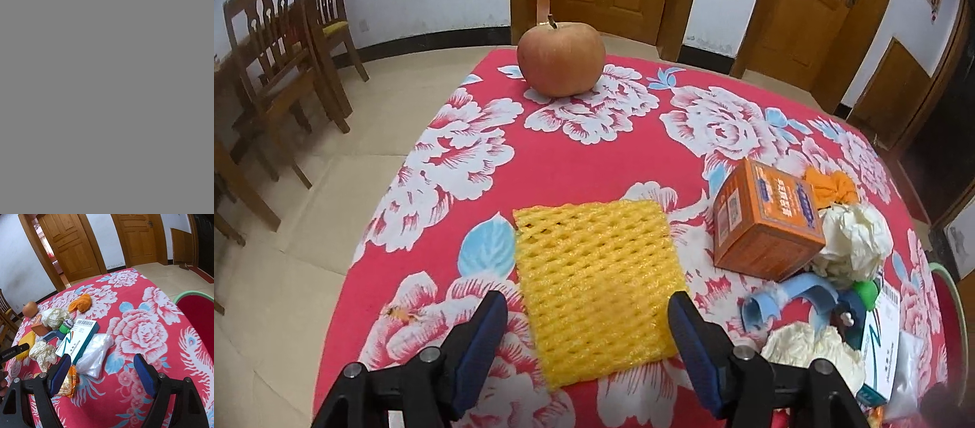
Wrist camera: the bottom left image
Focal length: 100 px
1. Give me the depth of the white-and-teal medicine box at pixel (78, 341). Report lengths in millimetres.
about 165 mm
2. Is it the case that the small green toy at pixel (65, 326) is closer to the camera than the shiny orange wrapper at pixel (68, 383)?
no
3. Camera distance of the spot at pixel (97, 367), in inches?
about 5.0 in
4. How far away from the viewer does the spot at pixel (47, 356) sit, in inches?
about 6.1 in
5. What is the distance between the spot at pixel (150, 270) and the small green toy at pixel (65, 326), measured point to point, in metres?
about 1.866 m
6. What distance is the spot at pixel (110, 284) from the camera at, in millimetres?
about 317 mm
